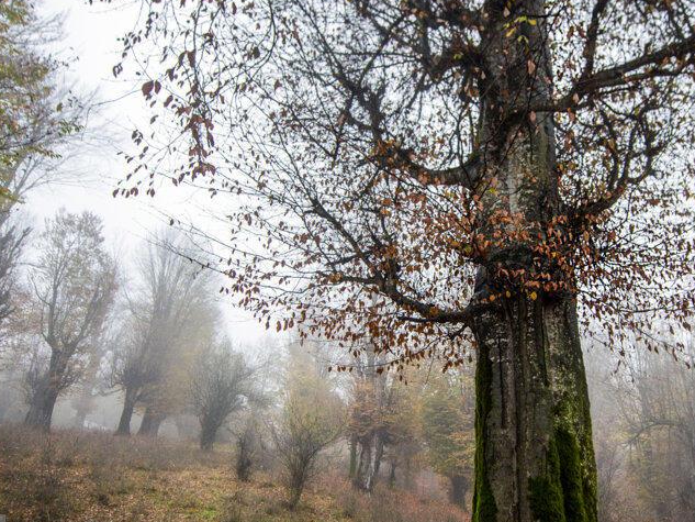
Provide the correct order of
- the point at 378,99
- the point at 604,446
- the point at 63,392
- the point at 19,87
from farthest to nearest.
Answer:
1. the point at 63,392
2. the point at 604,446
3. the point at 19,87
4. the point at 378,99

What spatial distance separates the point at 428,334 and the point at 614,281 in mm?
2203

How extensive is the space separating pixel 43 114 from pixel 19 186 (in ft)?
38.8

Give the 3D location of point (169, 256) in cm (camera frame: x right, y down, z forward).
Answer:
(-1020, 6, 3116)

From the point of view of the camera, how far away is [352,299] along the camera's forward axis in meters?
5.64

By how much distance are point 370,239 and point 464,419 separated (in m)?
17.3

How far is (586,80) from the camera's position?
466 cm

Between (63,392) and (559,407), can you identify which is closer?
(559,407)

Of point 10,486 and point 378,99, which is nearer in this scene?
point 378,99

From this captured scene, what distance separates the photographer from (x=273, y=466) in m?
19.5

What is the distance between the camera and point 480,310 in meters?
4.56

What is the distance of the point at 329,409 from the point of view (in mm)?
20342

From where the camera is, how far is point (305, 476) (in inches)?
590

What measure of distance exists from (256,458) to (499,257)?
54.6ft

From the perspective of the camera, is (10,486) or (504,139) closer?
(504,139)

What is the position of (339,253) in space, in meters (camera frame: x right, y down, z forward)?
(0.00, -0.05, 5.64)

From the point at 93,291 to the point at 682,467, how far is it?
88.6ft

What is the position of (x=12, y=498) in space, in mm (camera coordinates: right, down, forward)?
(-6614, 4951, 10479)

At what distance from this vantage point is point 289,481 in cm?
1514

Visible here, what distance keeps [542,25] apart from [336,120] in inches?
107

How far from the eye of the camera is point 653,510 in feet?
53.4

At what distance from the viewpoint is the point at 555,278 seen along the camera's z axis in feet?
13.9

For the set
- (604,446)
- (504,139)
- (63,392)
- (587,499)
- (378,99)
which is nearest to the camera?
(587,499)
